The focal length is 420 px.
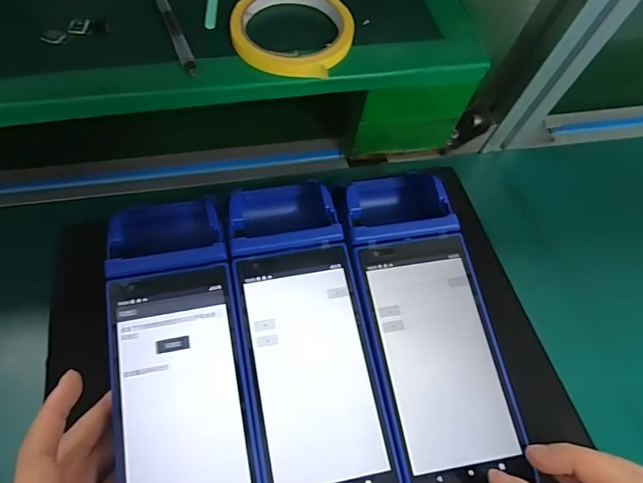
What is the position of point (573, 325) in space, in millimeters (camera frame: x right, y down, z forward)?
(286, 96, 517)

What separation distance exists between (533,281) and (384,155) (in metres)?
0.26

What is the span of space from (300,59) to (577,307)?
43.2 centimetres

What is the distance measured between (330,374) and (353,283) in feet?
0.20

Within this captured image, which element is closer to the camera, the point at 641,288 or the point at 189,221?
the point at 189,221

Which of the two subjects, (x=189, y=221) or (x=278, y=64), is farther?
(x=189, y=221)

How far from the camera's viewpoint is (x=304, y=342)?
0.27 m

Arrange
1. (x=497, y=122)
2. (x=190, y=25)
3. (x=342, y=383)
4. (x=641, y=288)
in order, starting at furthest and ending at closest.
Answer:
(x=641, y=288) > (x=497, y=122) > (x=190, y=25) > (x=342, y=383)

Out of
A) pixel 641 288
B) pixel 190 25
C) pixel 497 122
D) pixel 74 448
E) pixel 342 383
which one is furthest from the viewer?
pixel 641 288

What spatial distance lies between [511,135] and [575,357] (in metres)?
0.28

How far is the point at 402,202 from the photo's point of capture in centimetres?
35.9

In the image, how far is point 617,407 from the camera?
486mm

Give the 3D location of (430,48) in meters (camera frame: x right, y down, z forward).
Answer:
(0.084, -0.151, 0.332)

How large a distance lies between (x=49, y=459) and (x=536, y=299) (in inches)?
20.06

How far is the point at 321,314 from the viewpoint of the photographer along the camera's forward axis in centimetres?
27.9

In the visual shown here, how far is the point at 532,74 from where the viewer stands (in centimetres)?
34.0

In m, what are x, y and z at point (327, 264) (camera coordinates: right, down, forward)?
(0.003, 0.015, 0.290)

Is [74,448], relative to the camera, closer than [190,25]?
Yes

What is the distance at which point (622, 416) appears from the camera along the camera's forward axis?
18.94 inches

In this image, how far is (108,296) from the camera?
0.836ft

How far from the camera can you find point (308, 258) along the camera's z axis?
0.951 feet

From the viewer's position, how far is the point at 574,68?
1.112 ft
